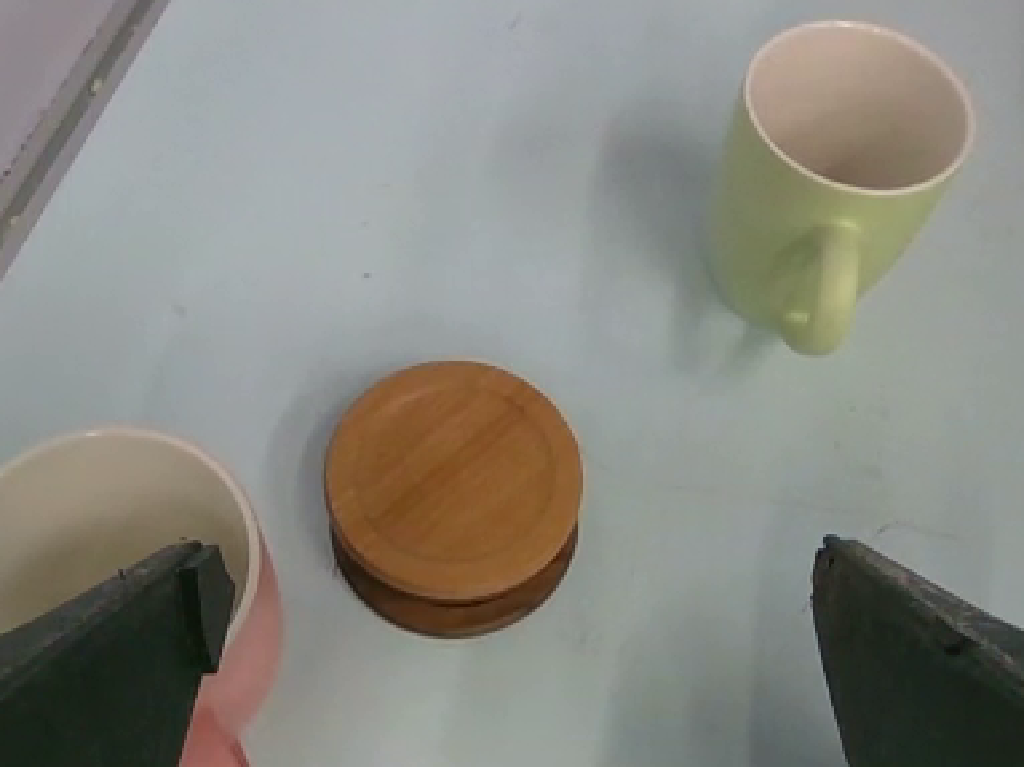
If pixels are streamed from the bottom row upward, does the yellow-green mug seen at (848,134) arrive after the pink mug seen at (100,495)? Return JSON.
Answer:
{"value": "yes"}
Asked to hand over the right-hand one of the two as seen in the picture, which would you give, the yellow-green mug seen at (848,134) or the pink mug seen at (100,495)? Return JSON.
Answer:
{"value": "the yellow-green mug"}
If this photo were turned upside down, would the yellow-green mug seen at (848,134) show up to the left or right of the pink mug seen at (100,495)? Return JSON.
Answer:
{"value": "left"}
